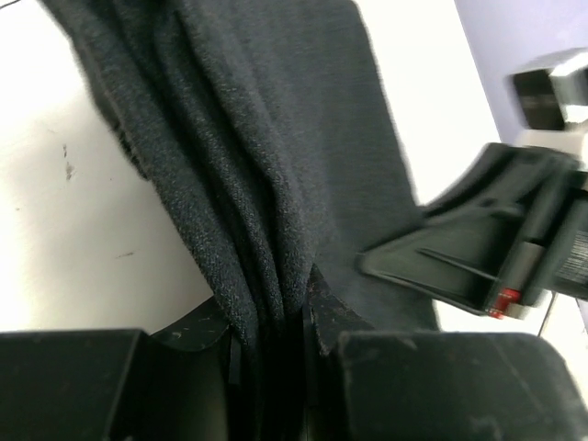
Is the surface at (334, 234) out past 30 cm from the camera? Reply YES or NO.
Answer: NO
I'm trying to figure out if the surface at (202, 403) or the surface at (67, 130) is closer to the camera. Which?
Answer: the surface at (202, 403)
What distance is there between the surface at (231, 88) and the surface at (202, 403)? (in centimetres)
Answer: about 8.7 cm
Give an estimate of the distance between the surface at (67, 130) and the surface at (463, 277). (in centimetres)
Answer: about 23.0 cm
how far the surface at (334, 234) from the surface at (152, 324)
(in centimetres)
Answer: about 11.4 cm
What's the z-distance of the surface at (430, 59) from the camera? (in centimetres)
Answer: about 38.9 cm
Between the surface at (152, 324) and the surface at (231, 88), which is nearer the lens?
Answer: the surface at (231, 88)
